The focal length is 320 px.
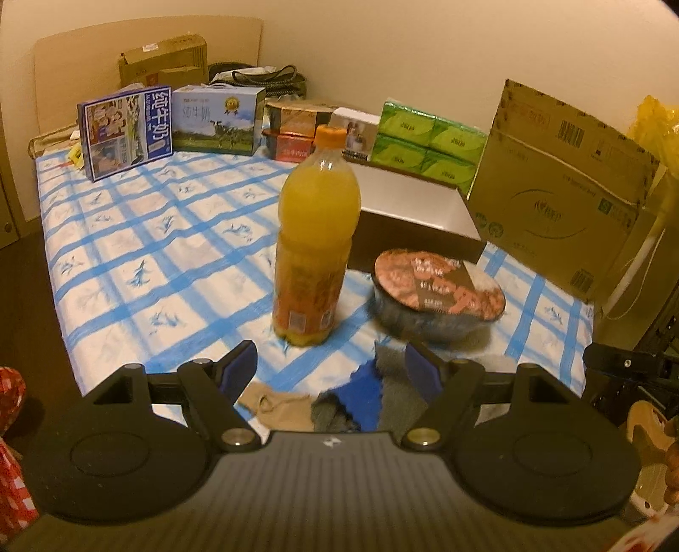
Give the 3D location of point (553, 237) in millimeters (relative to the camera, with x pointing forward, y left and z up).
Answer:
(608, -519, 73)

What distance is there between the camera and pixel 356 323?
1.549 ft

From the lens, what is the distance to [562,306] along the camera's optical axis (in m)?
0.584

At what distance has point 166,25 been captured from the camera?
1.096 metres

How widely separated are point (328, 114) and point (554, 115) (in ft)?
1.981

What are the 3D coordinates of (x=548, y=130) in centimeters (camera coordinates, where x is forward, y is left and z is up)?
(52.1, -46.8, 29.9)

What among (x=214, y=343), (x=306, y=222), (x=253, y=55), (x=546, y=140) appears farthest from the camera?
(x=253, y=55)

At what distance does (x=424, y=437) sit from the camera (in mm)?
59

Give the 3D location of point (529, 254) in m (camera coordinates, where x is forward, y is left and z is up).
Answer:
(0.670, -0.485, 0.034)

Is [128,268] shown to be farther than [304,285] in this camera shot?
Yes

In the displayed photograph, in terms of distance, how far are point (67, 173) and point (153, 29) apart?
98.0 centimetres

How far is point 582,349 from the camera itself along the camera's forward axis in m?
0.483

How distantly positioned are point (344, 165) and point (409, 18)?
1.274m

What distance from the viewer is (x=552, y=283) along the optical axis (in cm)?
64.5

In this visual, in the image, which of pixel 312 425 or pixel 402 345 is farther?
pixel 402 345

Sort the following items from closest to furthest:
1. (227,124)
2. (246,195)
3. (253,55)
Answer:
(246,195) < (227,124) < (253,55)

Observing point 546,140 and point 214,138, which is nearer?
point 546,140

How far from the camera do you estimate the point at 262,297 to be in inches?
18.91

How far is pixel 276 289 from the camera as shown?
0.394 m

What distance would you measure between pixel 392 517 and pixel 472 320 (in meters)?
0.414

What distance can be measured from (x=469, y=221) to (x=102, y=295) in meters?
0.676

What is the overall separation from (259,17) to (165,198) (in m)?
1.634

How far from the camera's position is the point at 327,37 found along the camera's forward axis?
133.0 cm
